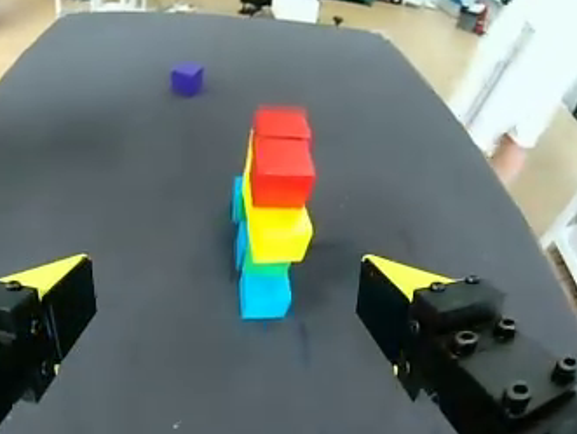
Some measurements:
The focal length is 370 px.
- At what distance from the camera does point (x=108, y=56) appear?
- Roughly 45.9cm.
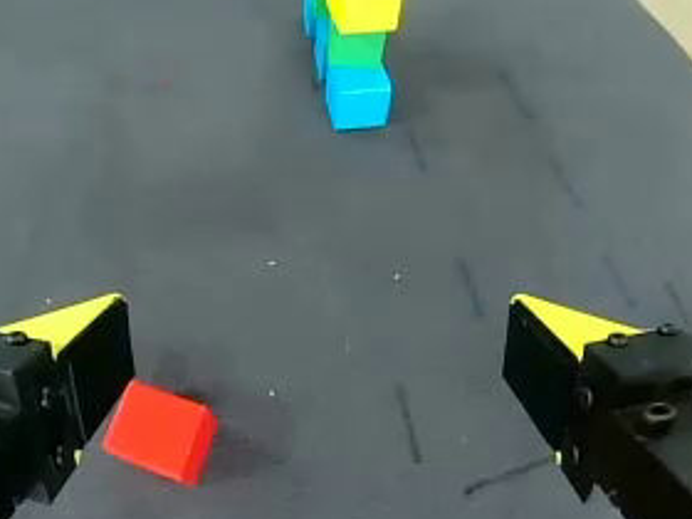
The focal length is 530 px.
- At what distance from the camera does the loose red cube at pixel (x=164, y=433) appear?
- Roughly 17.0cm.
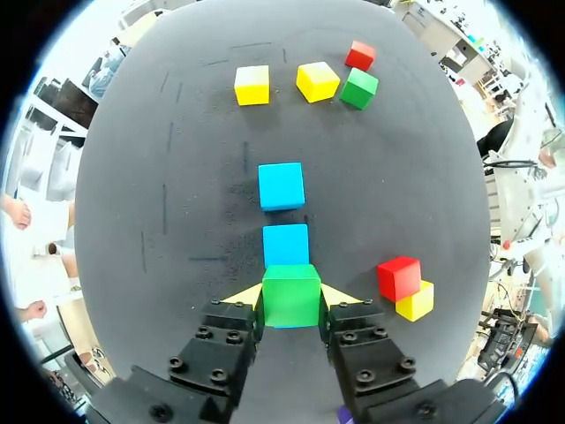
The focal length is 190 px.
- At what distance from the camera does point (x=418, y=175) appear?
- Roughly 16.8cm.
